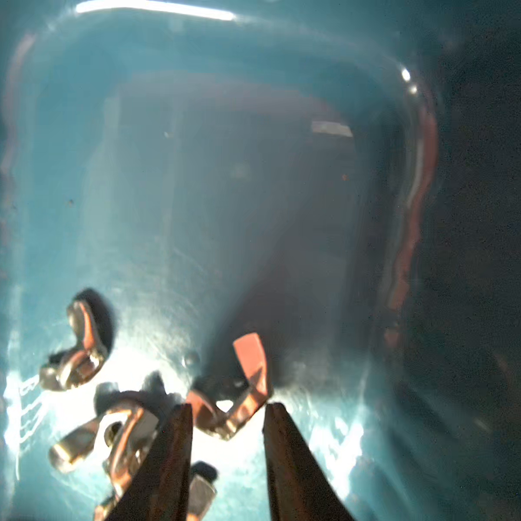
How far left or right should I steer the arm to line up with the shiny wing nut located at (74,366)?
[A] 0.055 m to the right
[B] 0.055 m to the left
[B] 0.055 m to the left
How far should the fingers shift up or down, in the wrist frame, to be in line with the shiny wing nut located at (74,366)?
0.008 m up
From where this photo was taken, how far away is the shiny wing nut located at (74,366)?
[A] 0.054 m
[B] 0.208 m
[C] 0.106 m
[C] 0.106 m
